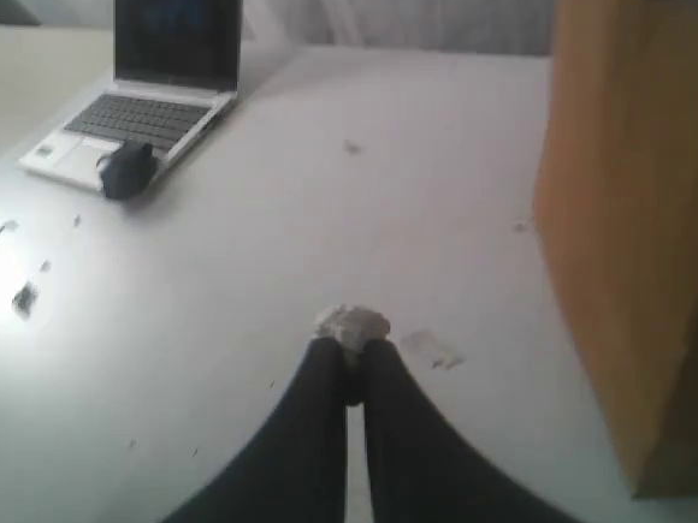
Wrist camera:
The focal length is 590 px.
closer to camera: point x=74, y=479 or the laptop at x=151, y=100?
Point x=74, y=479
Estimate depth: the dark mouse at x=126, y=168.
686 mm
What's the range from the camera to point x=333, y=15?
940 mm
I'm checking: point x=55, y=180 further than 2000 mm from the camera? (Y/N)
N
